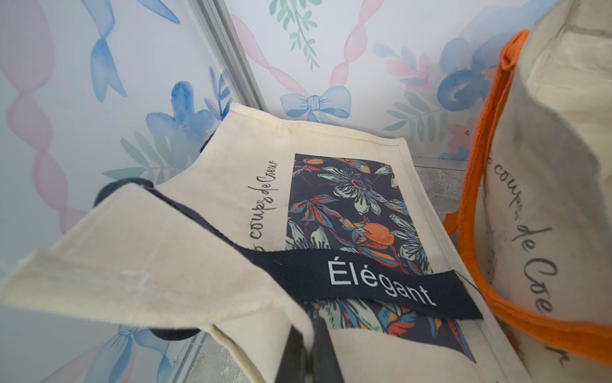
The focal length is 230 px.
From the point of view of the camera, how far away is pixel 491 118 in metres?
0.18

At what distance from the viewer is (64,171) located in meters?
0.23

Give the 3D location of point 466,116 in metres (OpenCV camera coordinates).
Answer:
(0.253, -0.111, 0.360)

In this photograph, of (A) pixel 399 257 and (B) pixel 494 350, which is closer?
(B) pixel 494 350

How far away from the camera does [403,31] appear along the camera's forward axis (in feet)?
1.01

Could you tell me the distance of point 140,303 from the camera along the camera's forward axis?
0.265 ft

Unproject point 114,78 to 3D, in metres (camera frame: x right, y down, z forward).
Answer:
(-0.214, -0.118, 0.262)

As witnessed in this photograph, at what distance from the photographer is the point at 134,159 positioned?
28.8 centimetres

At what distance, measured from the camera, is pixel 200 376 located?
1.022 ft

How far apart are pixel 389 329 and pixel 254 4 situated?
1.348 feet

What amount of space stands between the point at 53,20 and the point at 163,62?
0.343 ft

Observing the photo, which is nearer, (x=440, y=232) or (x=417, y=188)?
(x=440, y=232)

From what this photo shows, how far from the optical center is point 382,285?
171 mm

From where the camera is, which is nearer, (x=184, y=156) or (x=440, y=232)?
(x=440, y=232)

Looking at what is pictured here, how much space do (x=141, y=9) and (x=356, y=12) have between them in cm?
26.4

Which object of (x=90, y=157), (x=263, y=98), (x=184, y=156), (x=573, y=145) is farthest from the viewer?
(x=263, y=98)

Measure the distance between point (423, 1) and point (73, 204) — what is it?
443 mm

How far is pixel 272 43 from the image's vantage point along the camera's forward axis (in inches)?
14.76

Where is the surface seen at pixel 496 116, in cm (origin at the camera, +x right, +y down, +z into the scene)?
(14.6, -5.4, 17.5)

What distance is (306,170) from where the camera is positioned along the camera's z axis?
0.29 metres

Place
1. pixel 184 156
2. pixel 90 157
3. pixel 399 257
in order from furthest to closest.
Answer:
pixel 184 156
pixel 90 157
pixel 399 257

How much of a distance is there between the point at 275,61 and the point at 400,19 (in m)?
0.20

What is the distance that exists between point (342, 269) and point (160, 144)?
294 mm
